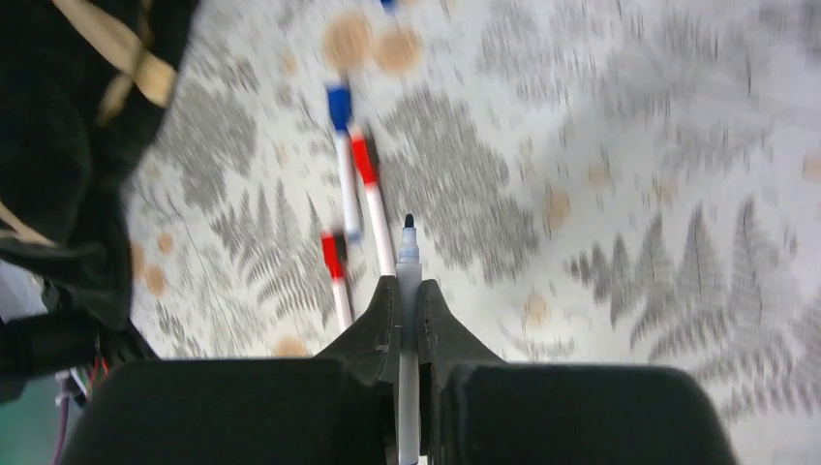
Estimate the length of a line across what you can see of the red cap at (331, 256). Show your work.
Actual span ≈ 3.1 cm
Opposite edges: (326, 234), (337, 278)
Span in pixels = √((337 - 326)² + (278 - 234)²) = 45 px
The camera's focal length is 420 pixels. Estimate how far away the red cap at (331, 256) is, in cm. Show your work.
Depth = focal length × actual span / span in pixels = 420 × 3.1 / 45 = 28.9 cm
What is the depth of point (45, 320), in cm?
39.1
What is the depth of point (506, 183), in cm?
24.2
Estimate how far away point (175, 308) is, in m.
0.383
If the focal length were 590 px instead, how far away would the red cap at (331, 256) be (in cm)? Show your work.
Depth = focal length × actual span / span in pixels = 590 × 3.1 / 45 = 40.6 cm
